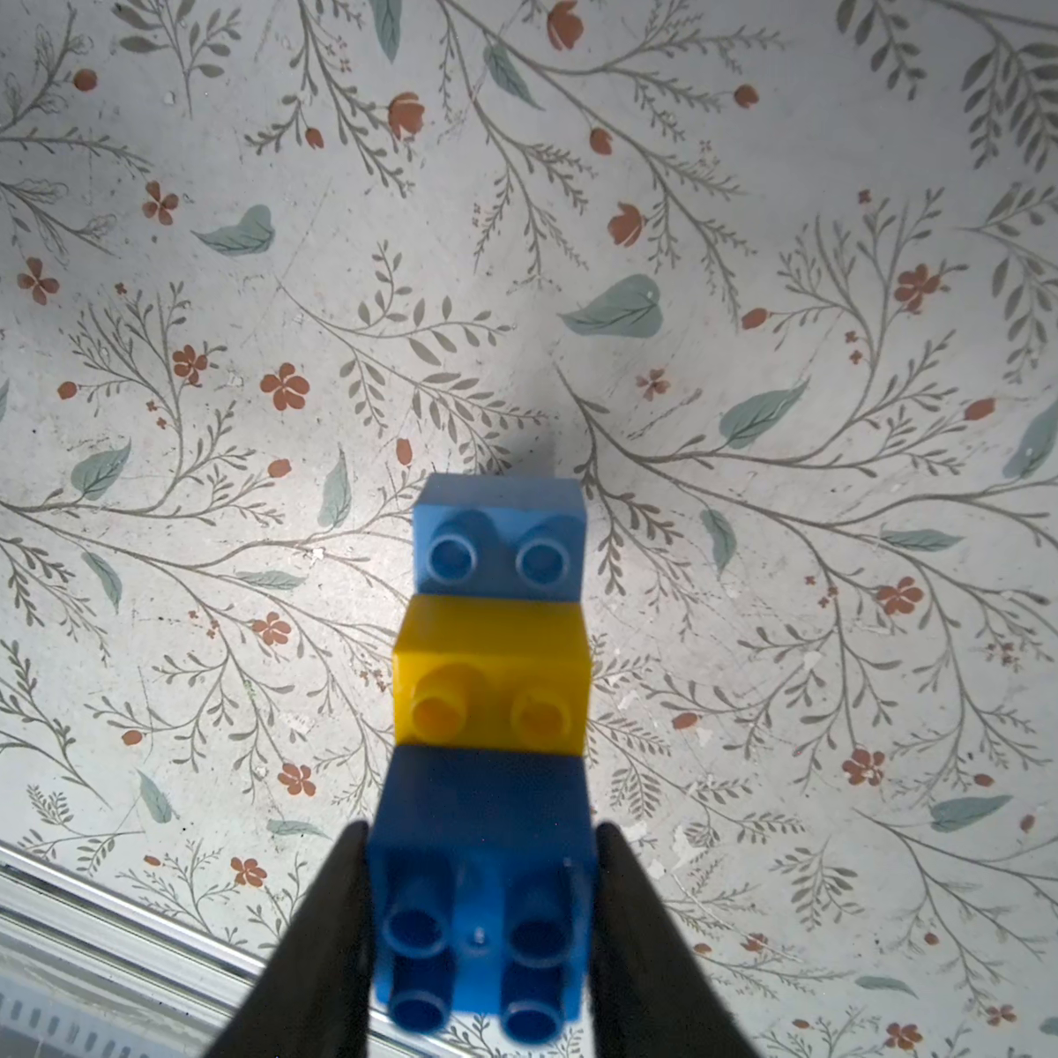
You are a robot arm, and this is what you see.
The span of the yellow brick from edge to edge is 0.031 meters.
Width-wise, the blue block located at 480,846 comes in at 0.029 meters.
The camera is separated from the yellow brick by 0.094 meters.
